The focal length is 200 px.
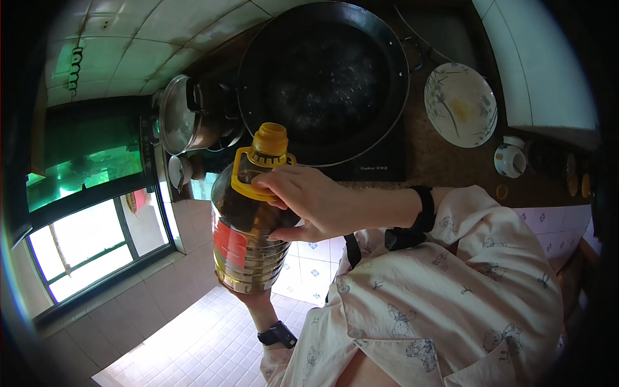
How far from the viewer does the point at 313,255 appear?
5.280 feet

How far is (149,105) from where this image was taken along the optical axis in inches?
27.08

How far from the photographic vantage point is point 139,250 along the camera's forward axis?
142.7cm

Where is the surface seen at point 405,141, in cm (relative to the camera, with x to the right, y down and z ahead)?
(25.1, -12.5, 43.7)

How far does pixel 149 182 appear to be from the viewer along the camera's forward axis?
0.782 meters

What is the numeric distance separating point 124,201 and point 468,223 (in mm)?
2246

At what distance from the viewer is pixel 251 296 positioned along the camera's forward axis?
0.386m

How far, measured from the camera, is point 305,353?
22.0 cm

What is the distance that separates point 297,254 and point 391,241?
146.7cm

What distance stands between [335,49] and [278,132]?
0.258 meters

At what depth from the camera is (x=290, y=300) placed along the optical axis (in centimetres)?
177.5

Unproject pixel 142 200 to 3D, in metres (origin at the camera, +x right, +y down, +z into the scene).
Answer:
(-1.473, 0.078, 1.352)

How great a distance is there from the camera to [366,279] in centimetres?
26.7

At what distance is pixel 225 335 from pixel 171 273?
105.1 centimetres

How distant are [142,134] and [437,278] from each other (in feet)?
3.838

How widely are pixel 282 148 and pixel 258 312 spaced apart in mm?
366

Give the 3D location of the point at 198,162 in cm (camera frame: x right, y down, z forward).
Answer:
(-48.3, -13.1, 80.3)

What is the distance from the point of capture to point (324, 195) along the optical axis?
0.705ft
